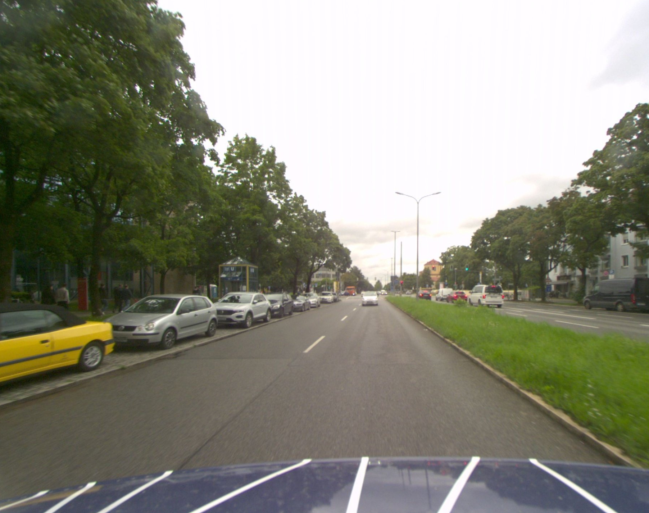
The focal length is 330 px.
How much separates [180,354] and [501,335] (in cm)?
873

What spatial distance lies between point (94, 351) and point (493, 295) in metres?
26.9

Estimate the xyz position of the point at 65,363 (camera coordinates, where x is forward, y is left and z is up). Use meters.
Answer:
(6.34, 4.57, -1.96)

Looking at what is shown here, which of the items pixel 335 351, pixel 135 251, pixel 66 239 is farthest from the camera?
pixel 135 251

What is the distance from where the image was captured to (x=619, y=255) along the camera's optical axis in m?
36.4

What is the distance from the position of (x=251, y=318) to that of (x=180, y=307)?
470 centimetres

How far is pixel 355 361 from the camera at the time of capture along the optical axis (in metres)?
7.45

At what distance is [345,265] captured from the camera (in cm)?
5001

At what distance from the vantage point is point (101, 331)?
24.1ft

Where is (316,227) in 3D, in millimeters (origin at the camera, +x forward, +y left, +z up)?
(43910, 716, 3573)

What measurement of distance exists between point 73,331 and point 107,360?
1.03 metres

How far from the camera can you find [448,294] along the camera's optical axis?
43.6 m

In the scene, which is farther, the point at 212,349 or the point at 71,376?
the point at 212,349

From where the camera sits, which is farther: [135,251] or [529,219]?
[529,219]

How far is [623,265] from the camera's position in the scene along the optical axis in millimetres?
35656

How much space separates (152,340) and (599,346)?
10391mm

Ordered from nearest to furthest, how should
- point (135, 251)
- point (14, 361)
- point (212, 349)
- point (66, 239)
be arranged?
point (14, 361) → point (212, 349) → point (66, 239) → point (135, 251)

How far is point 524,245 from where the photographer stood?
3543 cm

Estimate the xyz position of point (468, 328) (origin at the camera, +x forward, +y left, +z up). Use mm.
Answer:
(9401, -4476, -2184)

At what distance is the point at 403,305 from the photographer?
25.5m

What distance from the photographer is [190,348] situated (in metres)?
10.3

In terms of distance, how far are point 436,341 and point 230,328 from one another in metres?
9.32

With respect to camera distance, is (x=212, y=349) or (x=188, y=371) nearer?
(x=188, y=371)
